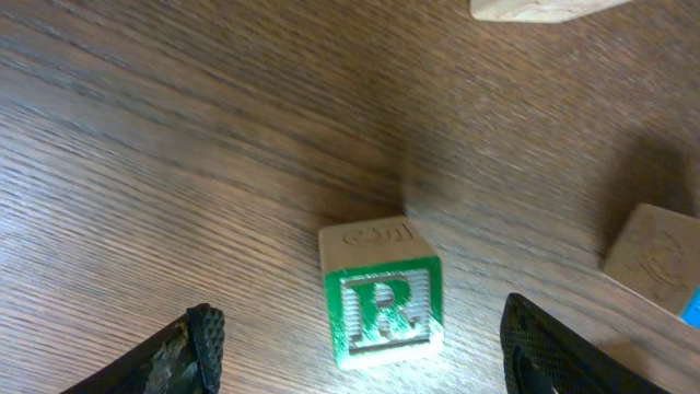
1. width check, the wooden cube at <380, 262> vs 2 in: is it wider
no
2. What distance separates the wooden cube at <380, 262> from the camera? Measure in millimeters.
89 mm
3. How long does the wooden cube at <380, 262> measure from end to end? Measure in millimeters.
42 mm
